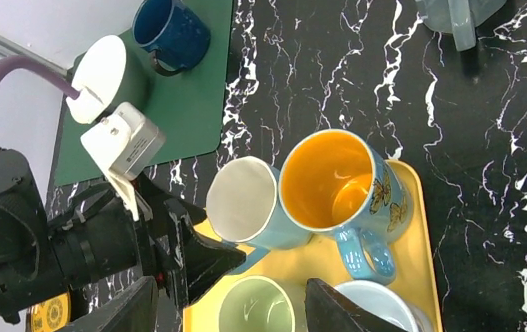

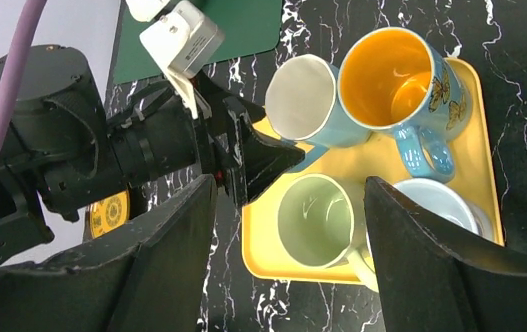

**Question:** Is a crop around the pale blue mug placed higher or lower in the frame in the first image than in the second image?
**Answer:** lower

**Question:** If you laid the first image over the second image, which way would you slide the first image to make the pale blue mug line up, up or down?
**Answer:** up

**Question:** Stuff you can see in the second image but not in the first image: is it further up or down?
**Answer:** down

